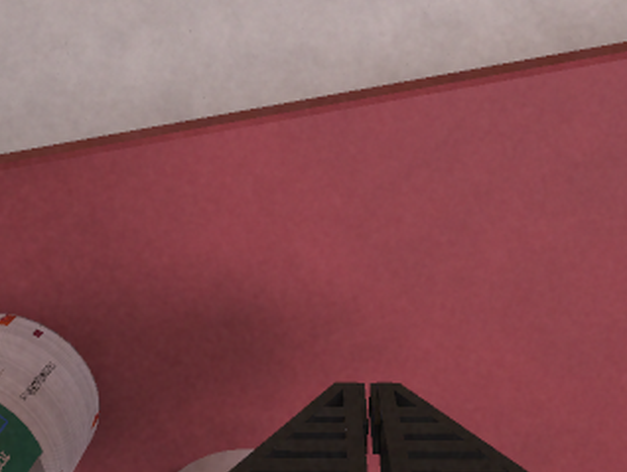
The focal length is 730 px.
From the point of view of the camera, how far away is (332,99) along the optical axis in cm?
24.5

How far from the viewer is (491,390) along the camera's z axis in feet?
0.85

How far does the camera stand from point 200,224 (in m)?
0.24

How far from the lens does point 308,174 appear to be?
239 mm

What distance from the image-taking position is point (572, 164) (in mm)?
235

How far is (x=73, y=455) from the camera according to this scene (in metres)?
0.24

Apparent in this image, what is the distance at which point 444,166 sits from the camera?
23.6 centimetres
